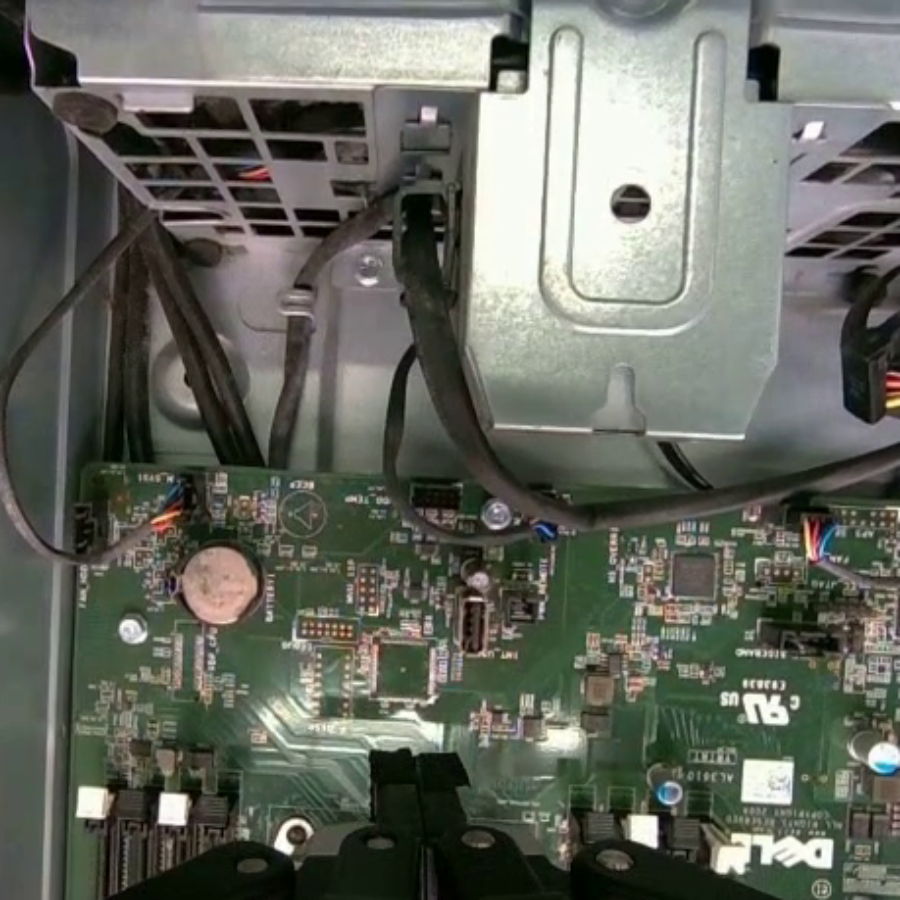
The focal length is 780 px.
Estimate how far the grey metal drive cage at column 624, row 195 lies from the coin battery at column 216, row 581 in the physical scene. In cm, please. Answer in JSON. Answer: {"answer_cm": 13.2}
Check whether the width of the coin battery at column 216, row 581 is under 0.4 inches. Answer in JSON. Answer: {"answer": false}
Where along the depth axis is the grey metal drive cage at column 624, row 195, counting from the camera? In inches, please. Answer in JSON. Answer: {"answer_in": 4.7}
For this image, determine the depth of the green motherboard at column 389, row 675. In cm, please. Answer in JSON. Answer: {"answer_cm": 20.4}
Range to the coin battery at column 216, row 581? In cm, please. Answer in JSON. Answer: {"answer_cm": 19.9}
